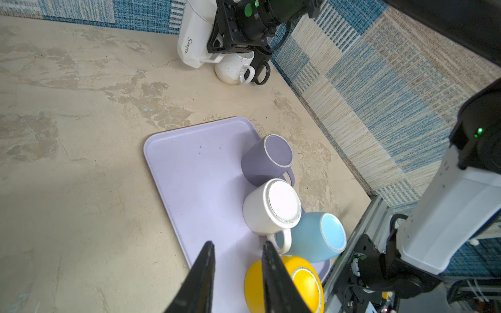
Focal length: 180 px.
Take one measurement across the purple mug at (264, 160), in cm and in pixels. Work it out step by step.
True size ~ 11.0 cm
Endpoints: (241, 160), (292, 160)
Size in the image = 292 - 241 = 51 px
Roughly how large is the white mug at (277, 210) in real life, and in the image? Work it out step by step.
True size ~ 10.3 cm
Endpoints: (258, 234), (294, 190)
Size in the image = sqrt((294 - 258)**2 + (234 - 190)**2) = 57 px
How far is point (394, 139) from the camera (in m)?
0.543
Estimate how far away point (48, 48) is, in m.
0.334
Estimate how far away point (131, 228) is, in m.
0.261
